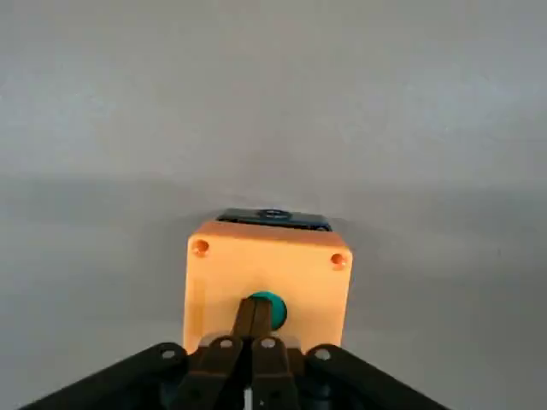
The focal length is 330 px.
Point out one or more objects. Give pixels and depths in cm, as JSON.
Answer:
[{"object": "teal-green round button", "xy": [280, 313], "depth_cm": 15.9}]

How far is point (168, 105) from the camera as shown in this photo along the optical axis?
8.57 inches

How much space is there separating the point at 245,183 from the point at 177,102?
6.9 centimetres

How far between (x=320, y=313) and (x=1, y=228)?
0.228m

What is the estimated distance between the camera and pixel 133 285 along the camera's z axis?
0.236m

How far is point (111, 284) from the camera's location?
9.28 inches

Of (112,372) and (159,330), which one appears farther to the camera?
(159,330)

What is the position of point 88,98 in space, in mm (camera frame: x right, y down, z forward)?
(-123, -74, 217)

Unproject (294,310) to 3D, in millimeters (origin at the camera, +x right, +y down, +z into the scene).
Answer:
(9, 49, 160)

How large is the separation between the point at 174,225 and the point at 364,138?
0.142 meters

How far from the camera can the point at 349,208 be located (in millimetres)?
227

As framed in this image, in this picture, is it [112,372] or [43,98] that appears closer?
[112,372]

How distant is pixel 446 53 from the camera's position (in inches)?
8.35

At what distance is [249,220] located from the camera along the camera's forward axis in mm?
197

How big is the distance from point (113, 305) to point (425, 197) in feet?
0.764

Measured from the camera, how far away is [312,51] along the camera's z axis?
0.697 feet

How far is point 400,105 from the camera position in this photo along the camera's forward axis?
0.217m
